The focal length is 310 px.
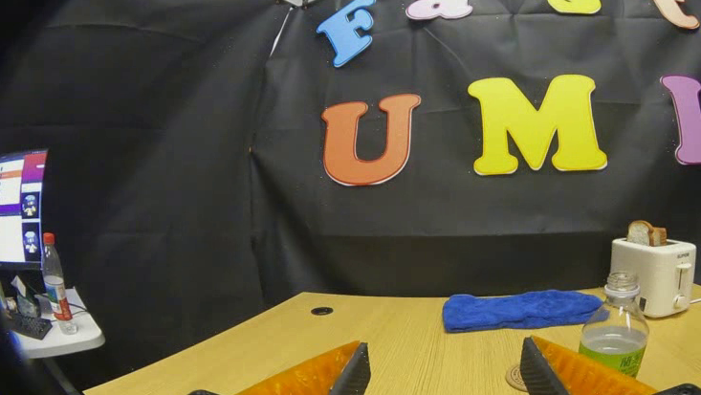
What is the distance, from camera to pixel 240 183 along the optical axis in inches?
37.50

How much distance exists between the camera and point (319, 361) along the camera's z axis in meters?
0.118

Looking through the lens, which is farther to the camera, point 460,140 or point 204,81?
point 204,81

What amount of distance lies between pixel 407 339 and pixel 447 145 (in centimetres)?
51.5

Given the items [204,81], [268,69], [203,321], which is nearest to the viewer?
[203,321]

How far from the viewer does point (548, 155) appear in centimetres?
58.3

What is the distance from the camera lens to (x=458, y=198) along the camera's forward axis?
0.680m

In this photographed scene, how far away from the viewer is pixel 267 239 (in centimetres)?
95.1

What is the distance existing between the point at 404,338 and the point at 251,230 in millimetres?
655

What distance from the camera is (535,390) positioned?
0.088 m

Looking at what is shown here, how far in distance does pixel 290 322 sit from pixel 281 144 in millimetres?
617

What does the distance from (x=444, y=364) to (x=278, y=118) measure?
0.931m

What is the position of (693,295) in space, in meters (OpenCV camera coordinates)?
(0.695, 0.233, 0.281)

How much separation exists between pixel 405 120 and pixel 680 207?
770 millimetres

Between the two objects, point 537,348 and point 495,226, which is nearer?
point 537,348

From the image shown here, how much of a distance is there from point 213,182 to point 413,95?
0.656m

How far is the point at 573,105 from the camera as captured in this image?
55.1cm

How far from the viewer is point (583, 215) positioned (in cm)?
52.4

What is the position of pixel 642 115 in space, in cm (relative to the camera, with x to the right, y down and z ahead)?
(67.2, -25.6, 44.8)

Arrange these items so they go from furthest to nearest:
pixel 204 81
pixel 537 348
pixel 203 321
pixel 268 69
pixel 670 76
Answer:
pixel 268 69 > pixel 204 81 > pixel 203 321 > pixel 670 76 > pixel 537 348

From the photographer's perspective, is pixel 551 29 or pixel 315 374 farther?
pixel 551 29

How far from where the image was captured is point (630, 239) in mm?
411

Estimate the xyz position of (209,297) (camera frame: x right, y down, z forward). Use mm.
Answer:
(-444, 316, 794)
